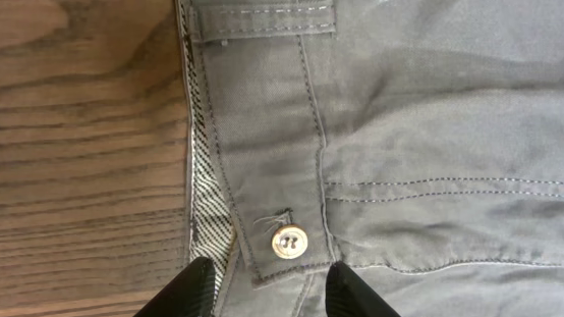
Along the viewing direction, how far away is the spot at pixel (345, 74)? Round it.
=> Roughly 13 cm from the viewpoint.
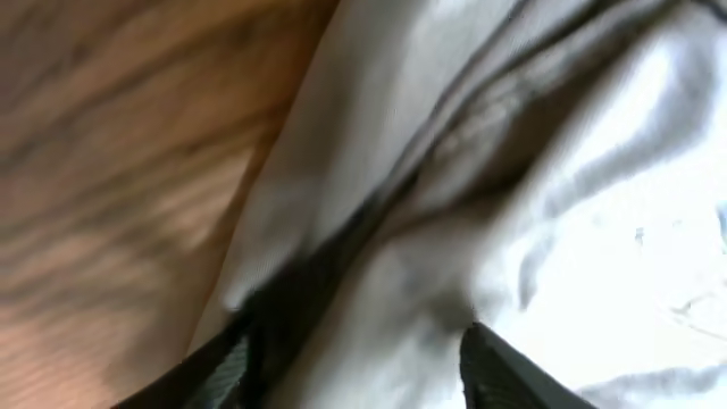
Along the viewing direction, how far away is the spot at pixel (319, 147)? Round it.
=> Roughly 7 cm from the viewpoint.
